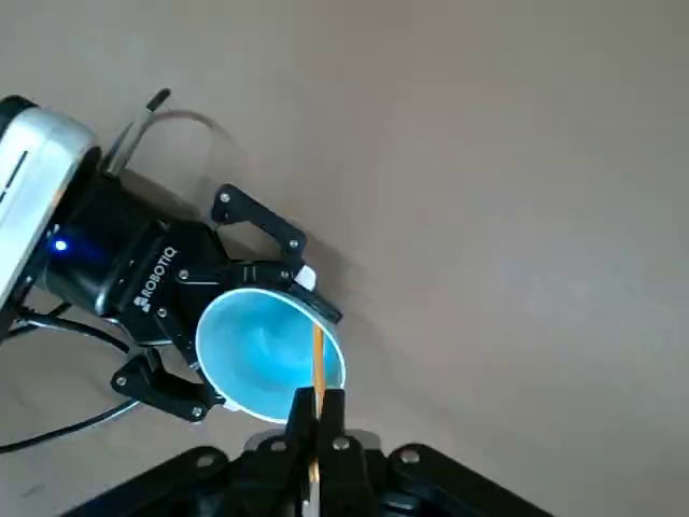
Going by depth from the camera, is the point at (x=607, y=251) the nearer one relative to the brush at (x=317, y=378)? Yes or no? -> No.
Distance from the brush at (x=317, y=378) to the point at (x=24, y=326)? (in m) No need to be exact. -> Approximately 0.20 metres.
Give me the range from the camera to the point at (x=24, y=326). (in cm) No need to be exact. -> Approximately 26 centimetres.
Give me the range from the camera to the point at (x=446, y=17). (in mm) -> Approximately 287 millimetres.
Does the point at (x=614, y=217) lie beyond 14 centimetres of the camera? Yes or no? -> Yes.
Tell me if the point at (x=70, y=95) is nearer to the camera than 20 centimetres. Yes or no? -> No.
